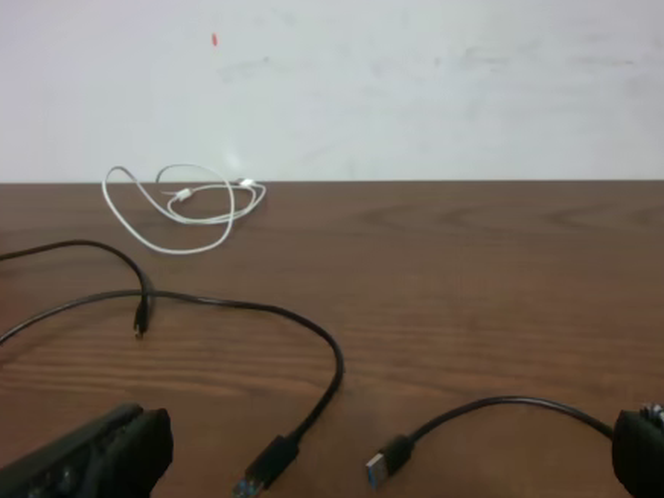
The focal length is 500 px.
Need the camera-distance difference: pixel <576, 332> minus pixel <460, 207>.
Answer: -18.9 centimetres.
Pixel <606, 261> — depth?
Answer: 42.4 centimetres.
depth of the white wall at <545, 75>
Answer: 52.6 centimetres.
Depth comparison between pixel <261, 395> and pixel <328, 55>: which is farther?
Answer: Pixel <328, 55>.
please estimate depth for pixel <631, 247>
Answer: 44.1 centimetres.
